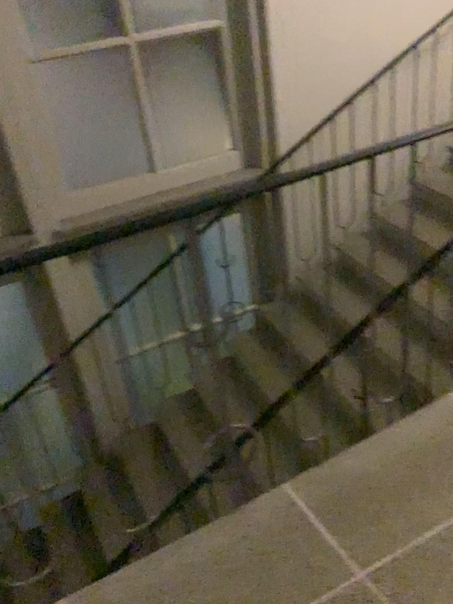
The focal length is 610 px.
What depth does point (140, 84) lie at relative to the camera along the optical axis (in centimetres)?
392

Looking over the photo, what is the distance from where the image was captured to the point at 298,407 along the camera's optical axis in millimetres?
2702

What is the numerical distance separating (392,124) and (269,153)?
3.39 feet

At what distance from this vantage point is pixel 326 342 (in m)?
3.87

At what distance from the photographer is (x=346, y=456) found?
6.17 ft

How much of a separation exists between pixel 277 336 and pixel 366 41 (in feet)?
7.09

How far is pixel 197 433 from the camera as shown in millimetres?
4062

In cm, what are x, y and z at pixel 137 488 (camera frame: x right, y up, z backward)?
(-57, -118, -390)

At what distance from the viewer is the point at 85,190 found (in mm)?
3993

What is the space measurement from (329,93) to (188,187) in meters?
1.20

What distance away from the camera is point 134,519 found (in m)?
3.83

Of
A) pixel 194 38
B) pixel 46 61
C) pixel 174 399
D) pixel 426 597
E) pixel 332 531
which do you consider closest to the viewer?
pixel 426 597

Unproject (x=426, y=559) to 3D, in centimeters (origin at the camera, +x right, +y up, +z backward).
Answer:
(50, -65, -153)

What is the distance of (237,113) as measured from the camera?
4.20 metres

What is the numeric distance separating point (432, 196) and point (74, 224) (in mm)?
2370

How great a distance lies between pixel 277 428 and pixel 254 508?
101 cm

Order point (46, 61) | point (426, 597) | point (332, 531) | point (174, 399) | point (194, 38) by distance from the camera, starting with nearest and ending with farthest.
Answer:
point (426, 597) < point (332, 531) < point (46, 61) < point (194, 38) < point (174, 399)

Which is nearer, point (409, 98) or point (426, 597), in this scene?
point (426, 597)

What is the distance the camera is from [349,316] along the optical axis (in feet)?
12.9

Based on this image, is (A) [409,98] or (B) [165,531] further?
(A) [409,98]

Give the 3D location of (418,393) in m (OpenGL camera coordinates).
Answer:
(1.01, -0.49, -3.22)

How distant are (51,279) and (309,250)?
1860 millimetres

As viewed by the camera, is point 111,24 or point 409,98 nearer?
point 111,24
